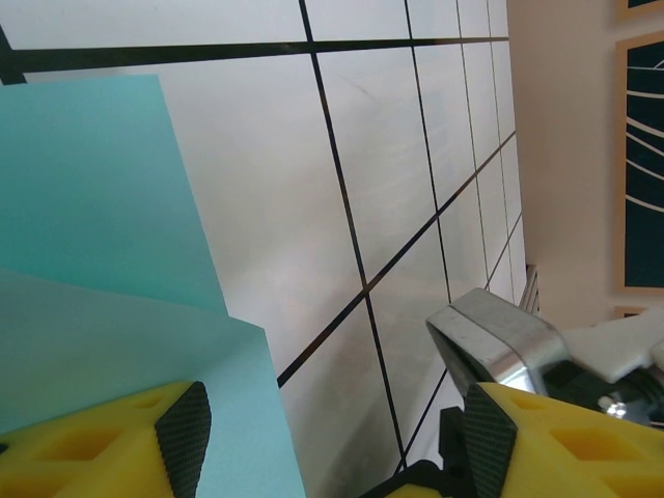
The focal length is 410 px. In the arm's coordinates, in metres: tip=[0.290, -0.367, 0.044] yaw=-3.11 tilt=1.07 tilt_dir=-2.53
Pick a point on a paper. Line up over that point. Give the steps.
Paper: at (114, 308)
Where the gripper would land: (236, 379)
Error right in the image ≈ -0.034 m
Error up in the image ≈ 0.022 m
Image right, in the arm's axes = (cos(yaw), sin(yaw)) = (cos(-3.11), sin(-3.11)) = (-1.000, -0.032)
Image up, in the arm's axes = (-sin(yaw), cos(yaw)) = (0.032, -1.000)
Move = error right × image right + error up × image up = -0.034 × (-1.000, -0.032) + 0.022 × (0.032, -1.000) = (0.035, -0.021) m
Target = tip + move = (0.290, -0.367) + (0.035, -0.021) = (0.325, -0.388) m
Distance to move = √(0.035² + (-0.021)²) = 0.041 m
Lined up to begin with (within 0.02 m)? 0.041 ≥ 0.02, so no
